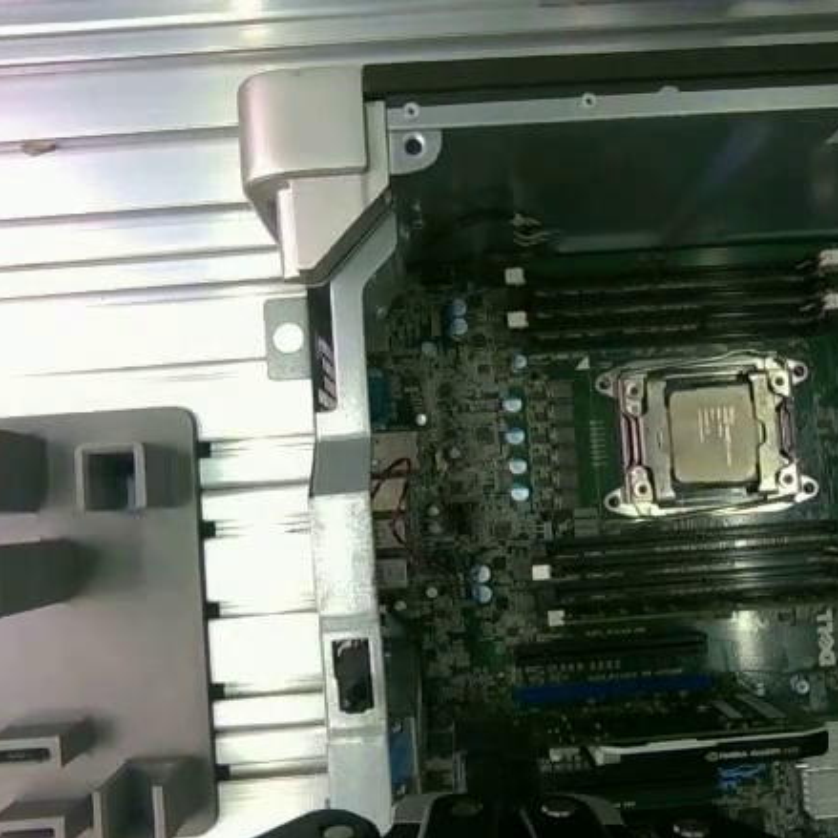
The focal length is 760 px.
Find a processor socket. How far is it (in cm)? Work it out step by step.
Location: (705, 424)
Endpoints: (620, 440), (792, 429)
Size in the image = sqrt((792 - 620)^2 + (440 - 429)^2) = 172 px
Physical size: about 8.2 cm
Depth = focal length * physical size / size in the image = 760 * 8.2 / 172 = 36.2 cm
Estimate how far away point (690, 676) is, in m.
0.355
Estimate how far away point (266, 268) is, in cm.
37.7
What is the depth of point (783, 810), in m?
0.354
